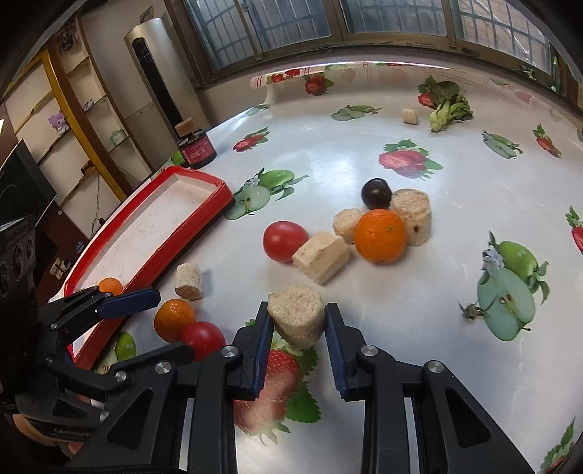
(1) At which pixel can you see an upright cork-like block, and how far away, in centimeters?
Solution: 297,315, 10.3cm
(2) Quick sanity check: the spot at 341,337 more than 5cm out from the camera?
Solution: yes
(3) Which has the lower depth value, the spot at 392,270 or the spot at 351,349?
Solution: The spot at 351,349 sits closer.
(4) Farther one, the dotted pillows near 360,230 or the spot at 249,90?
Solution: This photo doesn't show any dotted pillows.
